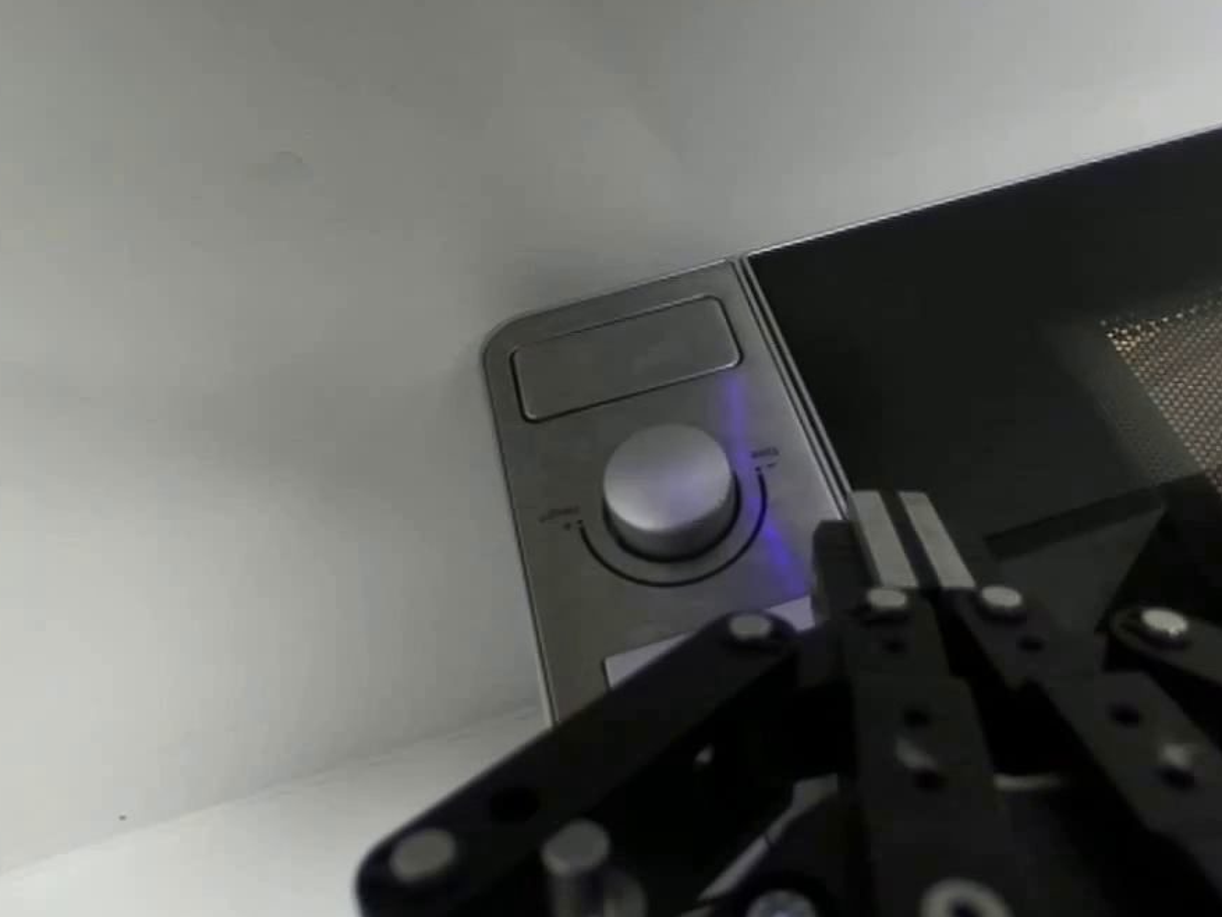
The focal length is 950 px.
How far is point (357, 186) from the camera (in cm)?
23.4
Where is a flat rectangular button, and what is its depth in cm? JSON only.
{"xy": [627, 360], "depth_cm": 25.4}
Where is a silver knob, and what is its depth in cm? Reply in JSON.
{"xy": [669, 488], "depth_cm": 21.6}
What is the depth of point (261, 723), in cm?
43.4
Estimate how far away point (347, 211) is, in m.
0.238
